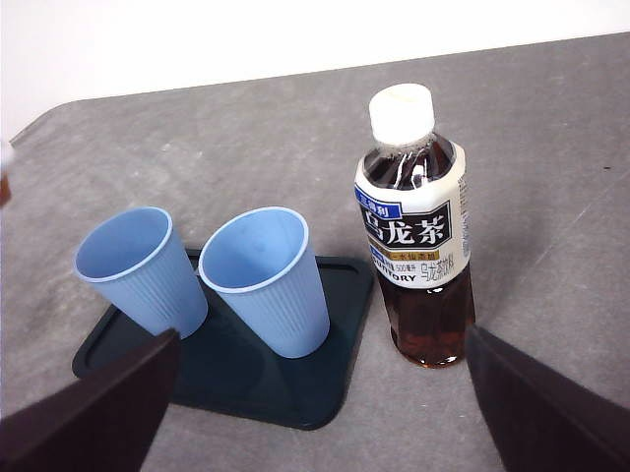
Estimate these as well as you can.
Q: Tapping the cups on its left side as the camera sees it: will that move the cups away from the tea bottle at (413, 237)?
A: no
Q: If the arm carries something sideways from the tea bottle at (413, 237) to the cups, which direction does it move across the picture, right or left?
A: left
